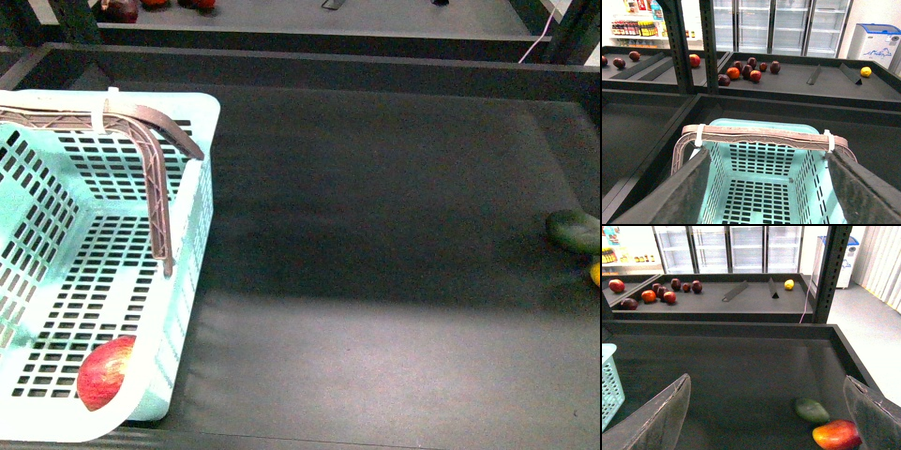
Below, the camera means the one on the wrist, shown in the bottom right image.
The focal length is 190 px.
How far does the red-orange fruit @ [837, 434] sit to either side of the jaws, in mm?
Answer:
Right by 191 mm
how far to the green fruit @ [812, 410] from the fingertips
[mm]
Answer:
About 446 mm
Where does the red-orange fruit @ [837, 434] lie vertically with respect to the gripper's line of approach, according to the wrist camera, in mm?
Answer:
Down by 335 mm
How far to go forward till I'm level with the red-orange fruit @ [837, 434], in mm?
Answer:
About 187 mm
